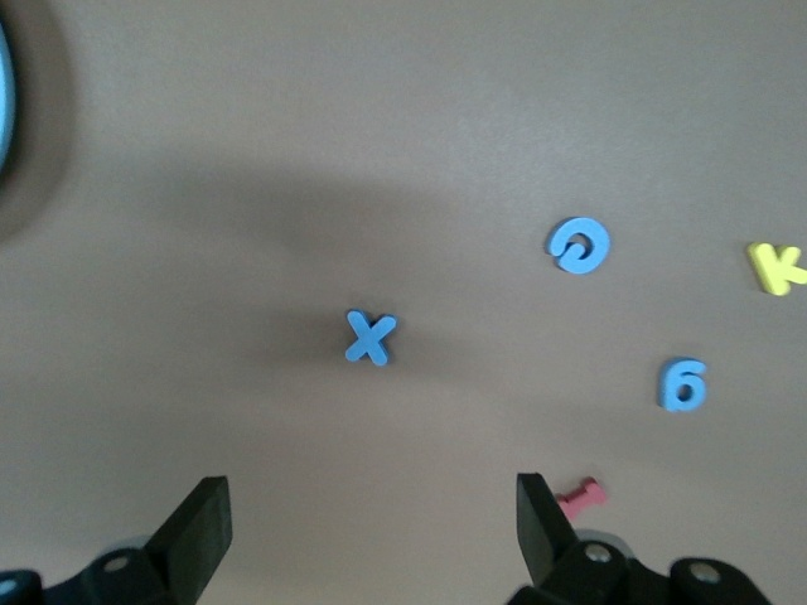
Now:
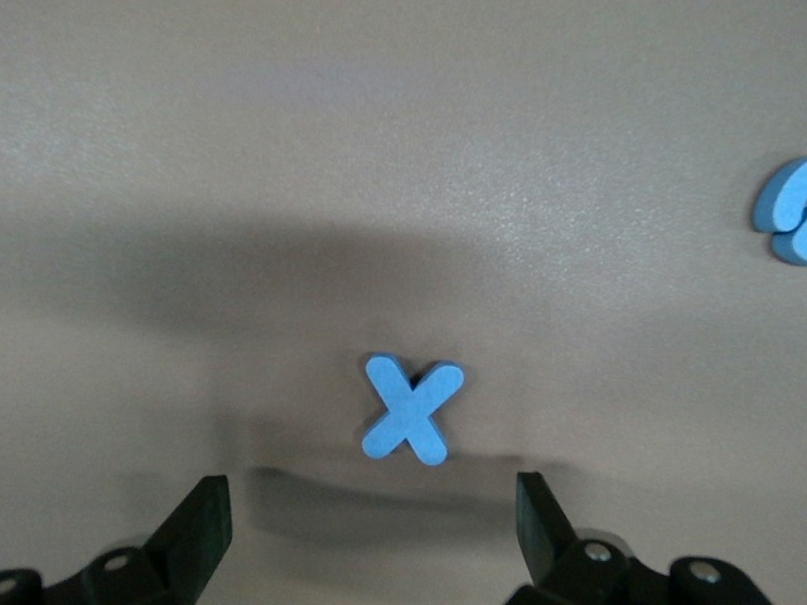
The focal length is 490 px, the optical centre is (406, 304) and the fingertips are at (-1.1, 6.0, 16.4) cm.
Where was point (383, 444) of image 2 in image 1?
[355, 354]
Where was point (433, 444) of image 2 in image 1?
[380, 355]
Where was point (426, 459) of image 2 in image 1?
[377, 362]
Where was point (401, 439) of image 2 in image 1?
[364, 352]
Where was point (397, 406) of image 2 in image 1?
[362, 336]
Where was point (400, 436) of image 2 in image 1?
[364, 351]
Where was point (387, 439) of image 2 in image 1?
[357, 352]
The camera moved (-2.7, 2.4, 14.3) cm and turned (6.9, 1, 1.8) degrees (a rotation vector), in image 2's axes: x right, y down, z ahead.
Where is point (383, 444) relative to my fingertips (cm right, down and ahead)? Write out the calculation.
In image 1: (355, 354)
Lens distortion: small
Without the rotation = (355, 354) rotated by (-6.9, -1, -1.8) degrees = (348, 417)
Parallax in x = 348 - 383 = -35 px
Pixels from centre = 348 - 406 = -58 px
Depth = (focal length * move right - pixels from centre * move ahead) / parallax = (490 * (-2.7) - (-58) * 14.3) / (-35) = (-1323 - (-829.4)) / (-35) = -493.6 / (-35) = 14.1 cm
Right of the camera = (x - centre x) * depth / focal length = (383 - 406) * 14.1 / 490 = -0.7 cm
Down from the camera = (y - centre y) * depth / focal length = (444 - 304) * 14.1 / 490 = 4.0 cm
From the fingertips = (right, down, depth) - fingertips = (-0.7, 4.0, 14.1) - (-1.1, 6.0, 16.4) = (0.4, -2.0, -2.3) cm
Between the fingers? no
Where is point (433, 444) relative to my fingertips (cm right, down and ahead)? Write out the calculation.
In image 1: (380, 355)
Lens distortion: small
Without the rotation = (380, 355) rotated by (-6.9, -1, -1.8) degrees = (373, 417)
Parallax in x = 373 - 433 = -60 px
Pixels from centre = 373 - 406 = -33 px
Depth = (focal length * move right - pixels from centre * move ahead) / parallax = (490 * (-2.7) - (-33) * 14.3) / (-60) = (-1323 - (-471.9)) / (-60) = -851.1 / (-60) = 14.2 cm
Right of the camera = (x - centre x) * depth / focal length = (433 - 406) * 14.2 / 490 = 0.8 cm
Down from the camera = (y - centre y) * depth / focal length = (444 - 304) * 14.2 / 490 = 4.1 cm
From the fingertips = (right, down, depth) - fingertips = (0.8, 4.1, 14.2) - (-1.1, 6.0, 16.4) = (1.9, -1.9, -2.2) cm
Between the fingers? no
